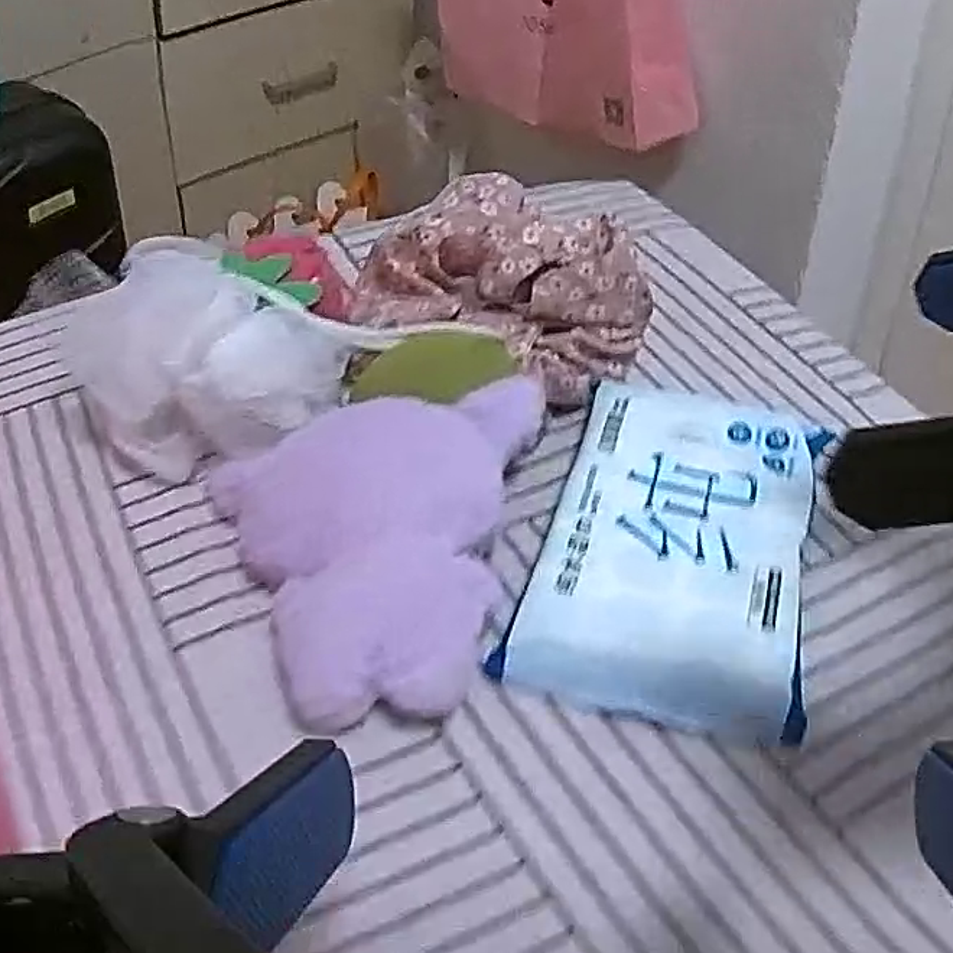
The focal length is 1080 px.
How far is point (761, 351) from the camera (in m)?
0.41
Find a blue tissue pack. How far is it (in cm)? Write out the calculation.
Pixel: (666, 573)
Edge pixels: (549, 531), (800, 585)
Size in pixels = √((800 − 549)² + (585 − 531)²) = 257 px
Actual size ≈ 7.3 cm
Distance from the camera = focal length × actual size ÷ size in pixels = 1080 × 7.3 ÷ 257 = 30.7 cm
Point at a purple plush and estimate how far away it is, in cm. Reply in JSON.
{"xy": [371, 555], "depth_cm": 27.3}
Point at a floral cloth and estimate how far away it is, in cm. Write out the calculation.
Pixel: (516, 279)
Edge pixels: (388, 227), (643, 335)
Size in pixels = √((643 − 388)² + (335 − 227)²) = 277 px
Actual size ≈ 9.7 cm
Distance from the camera = focal length × actual size ÷ size in pixels = 1080 × 9.7 ÷ 277 = 37.8 cm
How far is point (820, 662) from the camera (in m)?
0.30
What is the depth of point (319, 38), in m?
1.16
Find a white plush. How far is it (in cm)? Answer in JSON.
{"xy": [208, 357], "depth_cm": 30.3}
